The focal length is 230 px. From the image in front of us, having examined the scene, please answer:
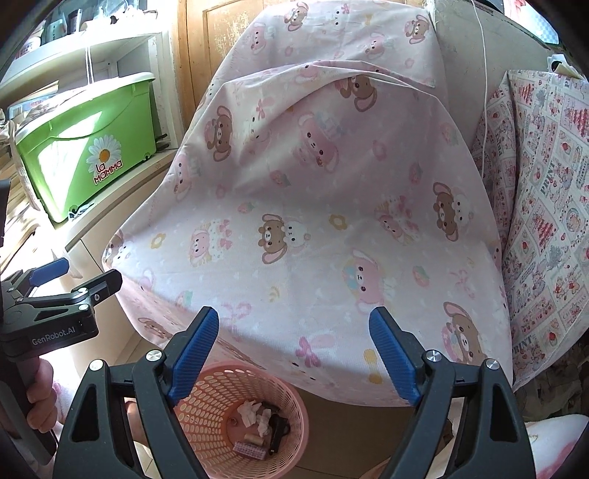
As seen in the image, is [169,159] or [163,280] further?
[169,159]

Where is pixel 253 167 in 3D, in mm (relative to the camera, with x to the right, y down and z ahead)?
(-66, -129, 341)

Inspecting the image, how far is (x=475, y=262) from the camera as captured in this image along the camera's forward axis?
0.794 ft

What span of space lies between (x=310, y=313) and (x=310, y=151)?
0.208 meters

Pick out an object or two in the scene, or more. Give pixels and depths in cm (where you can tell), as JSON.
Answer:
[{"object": "small pink patterned box", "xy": [250, 450]}, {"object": "patterned cushion", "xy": [545, 221]}, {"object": "pink mesh waste basket", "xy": [221, 391]}, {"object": "pink bear-print cloth", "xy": [313, 221], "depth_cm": 31.6}]

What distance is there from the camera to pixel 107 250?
278 millimetres

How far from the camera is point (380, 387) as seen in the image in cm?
15.9

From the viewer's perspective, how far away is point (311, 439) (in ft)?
1.315

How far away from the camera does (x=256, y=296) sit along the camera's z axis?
0.223 metres

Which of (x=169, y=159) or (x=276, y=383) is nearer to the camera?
(x=276, y=383)

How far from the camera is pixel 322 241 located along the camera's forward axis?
282 mm

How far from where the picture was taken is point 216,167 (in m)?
0.360

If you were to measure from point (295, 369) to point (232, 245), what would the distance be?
0.169m

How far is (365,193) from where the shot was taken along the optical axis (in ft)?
1.007

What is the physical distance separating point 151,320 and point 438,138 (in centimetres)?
57.7

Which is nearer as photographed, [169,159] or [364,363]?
[364,363]

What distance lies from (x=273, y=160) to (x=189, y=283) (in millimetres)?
207

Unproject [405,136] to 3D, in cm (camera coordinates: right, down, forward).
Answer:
(14.3, -14.4, 24.1)
